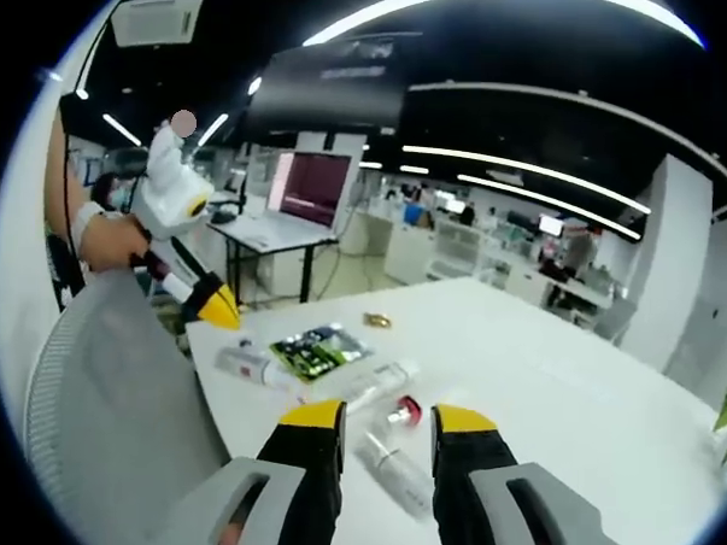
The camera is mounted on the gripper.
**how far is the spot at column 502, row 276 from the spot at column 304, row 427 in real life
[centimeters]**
258.5 cm

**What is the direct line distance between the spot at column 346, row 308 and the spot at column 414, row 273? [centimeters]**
242.5 cm

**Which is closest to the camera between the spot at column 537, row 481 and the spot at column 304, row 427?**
The spot at column 537, row 481

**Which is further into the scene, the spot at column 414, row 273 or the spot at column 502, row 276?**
The spot at column 414, row 273

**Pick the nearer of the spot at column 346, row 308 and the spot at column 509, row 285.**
The spot at column 346, row 308

